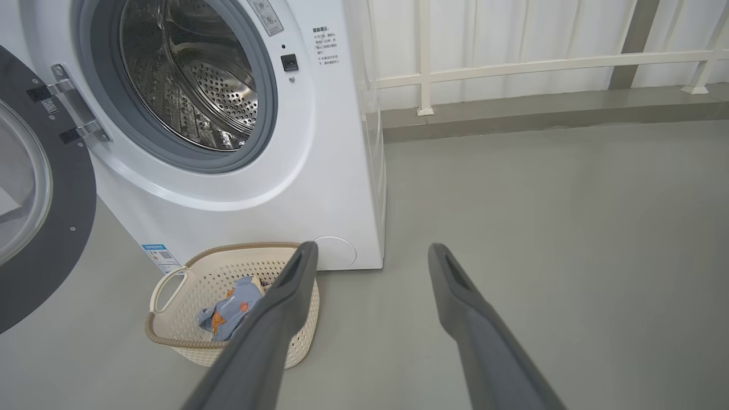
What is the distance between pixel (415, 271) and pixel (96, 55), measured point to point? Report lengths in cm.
69.2
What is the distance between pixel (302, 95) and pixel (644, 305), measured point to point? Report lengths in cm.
69.5
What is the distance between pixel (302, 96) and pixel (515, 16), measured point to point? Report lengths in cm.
100.1
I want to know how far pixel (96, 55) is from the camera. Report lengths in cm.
42.1
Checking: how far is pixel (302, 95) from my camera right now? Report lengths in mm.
426
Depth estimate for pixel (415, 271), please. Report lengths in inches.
24.7
